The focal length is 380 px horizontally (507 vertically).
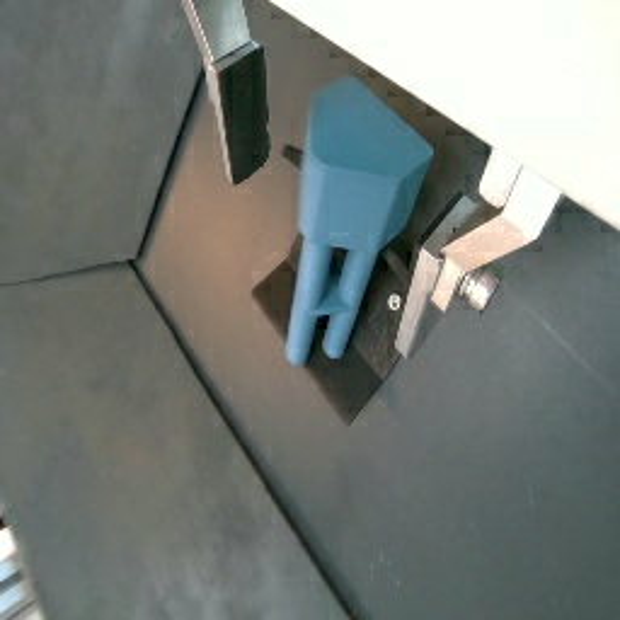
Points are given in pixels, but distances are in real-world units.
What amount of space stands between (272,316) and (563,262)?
0.212 metres

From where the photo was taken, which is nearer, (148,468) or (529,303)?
(529,303)

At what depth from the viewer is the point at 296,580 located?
0.347m

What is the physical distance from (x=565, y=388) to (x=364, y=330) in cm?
14.1

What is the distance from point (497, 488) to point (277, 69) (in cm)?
31.8

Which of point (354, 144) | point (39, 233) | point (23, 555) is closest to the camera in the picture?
point (354, 144)

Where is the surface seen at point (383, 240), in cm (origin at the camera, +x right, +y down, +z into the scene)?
(4.5, -2.9, 21.0)

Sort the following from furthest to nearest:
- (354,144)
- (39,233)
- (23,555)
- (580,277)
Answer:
(39,233) > (23,555) > (580,277) > (354,144)

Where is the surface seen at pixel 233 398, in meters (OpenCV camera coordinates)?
(-0.074, 0.071, 0.403)

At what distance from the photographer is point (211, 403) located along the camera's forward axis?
1.336 feet

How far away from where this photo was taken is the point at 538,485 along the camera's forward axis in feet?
0.852

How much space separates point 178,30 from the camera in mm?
365

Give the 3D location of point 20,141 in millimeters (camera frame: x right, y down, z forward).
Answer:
(-300, -134, 398)

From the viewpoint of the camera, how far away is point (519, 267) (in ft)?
0.841

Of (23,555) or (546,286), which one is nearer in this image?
(546,286)

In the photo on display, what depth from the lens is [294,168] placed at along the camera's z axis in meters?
0.342

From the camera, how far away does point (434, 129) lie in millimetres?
278

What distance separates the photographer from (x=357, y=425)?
33.0 cm

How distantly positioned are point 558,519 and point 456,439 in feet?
0.240

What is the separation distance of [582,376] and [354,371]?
6.05 inches

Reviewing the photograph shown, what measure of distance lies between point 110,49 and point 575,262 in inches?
16.59

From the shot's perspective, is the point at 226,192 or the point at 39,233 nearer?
the point at 226,192

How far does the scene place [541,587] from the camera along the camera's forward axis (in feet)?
0.865
